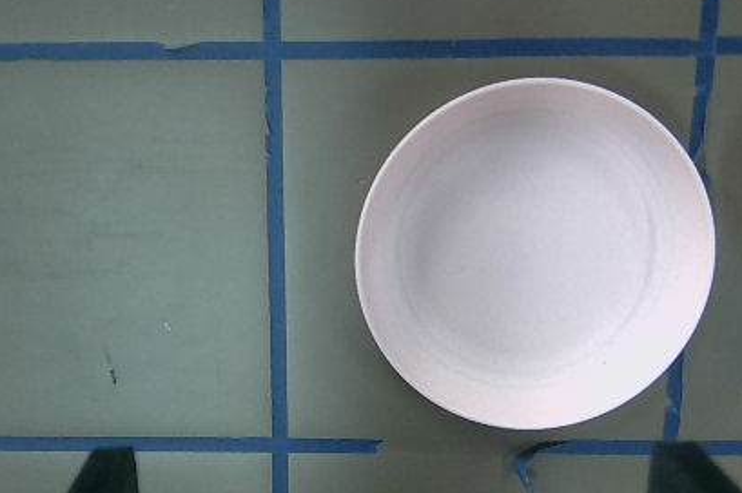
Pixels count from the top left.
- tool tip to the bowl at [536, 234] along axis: 329 mm
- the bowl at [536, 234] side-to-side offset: 98 mm right
